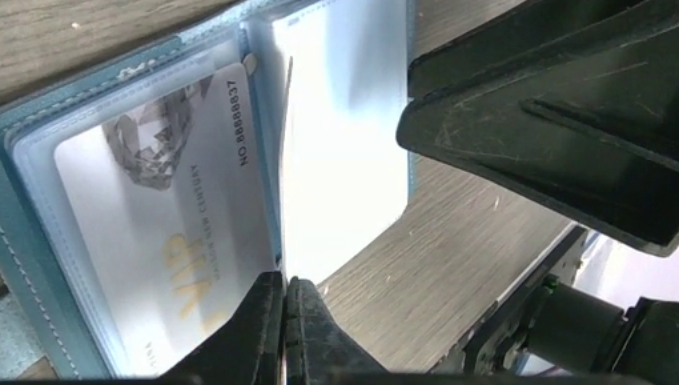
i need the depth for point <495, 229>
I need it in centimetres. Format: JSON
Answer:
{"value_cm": 37}
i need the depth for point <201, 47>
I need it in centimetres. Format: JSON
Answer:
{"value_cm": 14}
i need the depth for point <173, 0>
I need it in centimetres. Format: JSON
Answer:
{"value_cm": 14}
